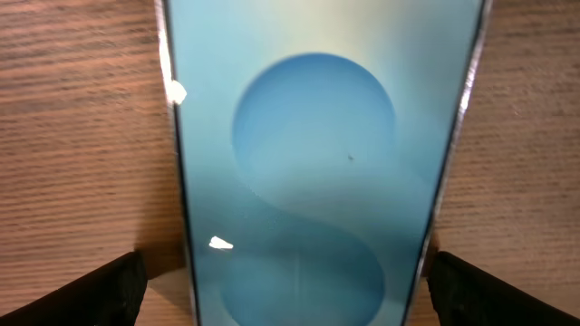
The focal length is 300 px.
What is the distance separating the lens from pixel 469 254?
0.323 feet

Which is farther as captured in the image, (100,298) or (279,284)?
(279,284)

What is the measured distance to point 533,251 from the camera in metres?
0.098

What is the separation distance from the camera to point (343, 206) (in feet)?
0.280

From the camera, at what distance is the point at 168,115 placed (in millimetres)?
81

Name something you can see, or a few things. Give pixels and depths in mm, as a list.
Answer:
- phone [317, 163]: 80 mm

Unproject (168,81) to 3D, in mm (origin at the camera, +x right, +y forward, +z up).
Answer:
(-32, 76, 21)

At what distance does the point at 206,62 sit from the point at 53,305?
0.063 m

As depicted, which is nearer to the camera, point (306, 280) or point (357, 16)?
point (357, 16)

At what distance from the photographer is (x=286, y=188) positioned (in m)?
0.083

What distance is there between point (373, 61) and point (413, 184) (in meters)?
0.037

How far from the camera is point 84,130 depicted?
8.2cm

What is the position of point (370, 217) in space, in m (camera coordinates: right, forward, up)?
(0.024, 0.087, -0.016)

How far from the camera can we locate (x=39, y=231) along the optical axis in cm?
9.4

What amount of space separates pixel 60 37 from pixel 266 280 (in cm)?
8.8

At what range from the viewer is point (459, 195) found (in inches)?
3.55
